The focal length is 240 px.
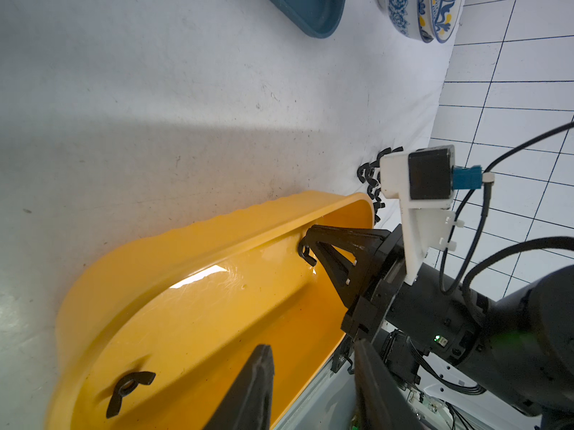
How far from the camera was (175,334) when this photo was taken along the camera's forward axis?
7.18 inches

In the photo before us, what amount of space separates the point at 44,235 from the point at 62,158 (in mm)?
34

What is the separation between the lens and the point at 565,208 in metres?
0.471

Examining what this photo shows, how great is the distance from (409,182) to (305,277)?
179 mm

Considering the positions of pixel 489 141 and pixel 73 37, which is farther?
pixel 489 141

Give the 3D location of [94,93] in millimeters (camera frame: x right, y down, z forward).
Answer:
(-86, -51, 115)

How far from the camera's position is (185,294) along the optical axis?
178 millimetres

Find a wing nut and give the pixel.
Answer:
[304,253]

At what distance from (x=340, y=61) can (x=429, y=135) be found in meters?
0.505

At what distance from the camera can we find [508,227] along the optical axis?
0.544 m

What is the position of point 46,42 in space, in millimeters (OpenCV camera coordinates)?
(-93, -63, 101)

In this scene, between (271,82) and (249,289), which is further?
(249,289)

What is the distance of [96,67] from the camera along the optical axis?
11.3 centimetres

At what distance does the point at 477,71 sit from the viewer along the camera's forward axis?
53.6 centimetres

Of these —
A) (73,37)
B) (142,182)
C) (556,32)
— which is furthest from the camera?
(556,32)

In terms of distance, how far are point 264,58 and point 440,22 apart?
0.198m

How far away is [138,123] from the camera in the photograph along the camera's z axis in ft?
0.428

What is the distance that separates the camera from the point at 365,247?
193 mm
